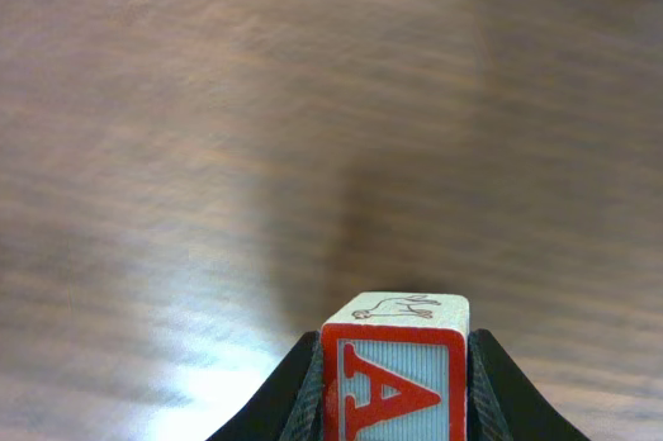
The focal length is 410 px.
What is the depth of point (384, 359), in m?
0.08
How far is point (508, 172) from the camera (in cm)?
11.6
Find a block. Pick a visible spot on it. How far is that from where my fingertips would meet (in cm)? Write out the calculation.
Where the fingertips would meet: pixel (387, 363), depth ≈ 9.5 cm
Block: pixel (396, 335), depth ≈ 7.7 cm
Forward = object depth - fingertip depth = 7.7 - 9.5 = -1.8 cm
Right of the fingertips ≈ 0.2 cm
Down from the fingertips ≈ -1.2 cm
Straight-line distance = sqrt(forward^2 + right^2 + down^2) = sqrt((-1.8)^2 + 0.2^2 + (-1.2)^2) = 2.2 cm
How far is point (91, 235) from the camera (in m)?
0.10
